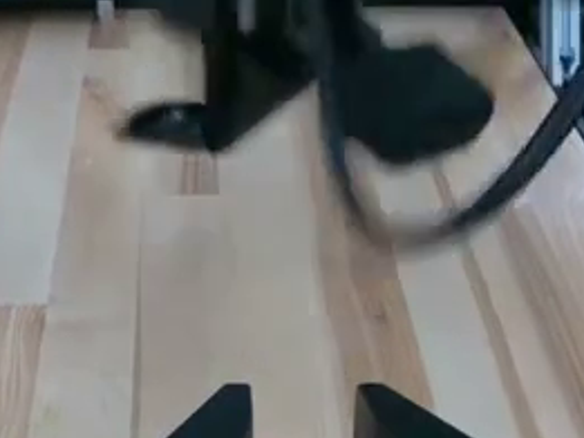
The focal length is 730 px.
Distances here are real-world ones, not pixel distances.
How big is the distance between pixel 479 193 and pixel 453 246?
0.048 meters

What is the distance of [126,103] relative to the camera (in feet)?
1.554

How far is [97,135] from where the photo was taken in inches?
17.62

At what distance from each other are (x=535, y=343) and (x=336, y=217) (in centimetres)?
12.4

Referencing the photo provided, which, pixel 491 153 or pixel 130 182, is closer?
pixel 130 182

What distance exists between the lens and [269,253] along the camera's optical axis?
0.383 meters

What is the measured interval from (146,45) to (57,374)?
0.941ft

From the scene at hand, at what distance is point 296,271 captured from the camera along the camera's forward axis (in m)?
0.376

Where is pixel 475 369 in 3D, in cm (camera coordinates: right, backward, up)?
(8.5, -33.9, -7.1)

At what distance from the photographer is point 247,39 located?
0.281 meters

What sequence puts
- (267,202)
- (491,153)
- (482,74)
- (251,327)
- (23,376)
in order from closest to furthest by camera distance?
(23,376)
(251,327)
(267,202)
(491,153)
(482,74)

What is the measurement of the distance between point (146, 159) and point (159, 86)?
0.078 metres

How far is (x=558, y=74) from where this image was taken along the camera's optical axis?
0.528 m

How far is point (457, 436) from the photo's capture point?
8.6 centimetres

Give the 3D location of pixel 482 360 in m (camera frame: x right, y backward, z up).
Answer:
(0.089, -0.343, -0.067)

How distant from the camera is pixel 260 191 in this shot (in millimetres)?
421

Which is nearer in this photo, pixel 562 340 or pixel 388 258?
pixel 562 340

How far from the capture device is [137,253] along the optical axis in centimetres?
37.7

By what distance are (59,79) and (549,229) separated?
0.325 meters

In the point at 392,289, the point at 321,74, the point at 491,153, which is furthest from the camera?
the point at 491,153

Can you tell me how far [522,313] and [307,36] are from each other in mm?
184

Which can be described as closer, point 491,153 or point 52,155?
point 52,155

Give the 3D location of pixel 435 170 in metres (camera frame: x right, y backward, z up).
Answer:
(0.085, -0.445, 0.028)
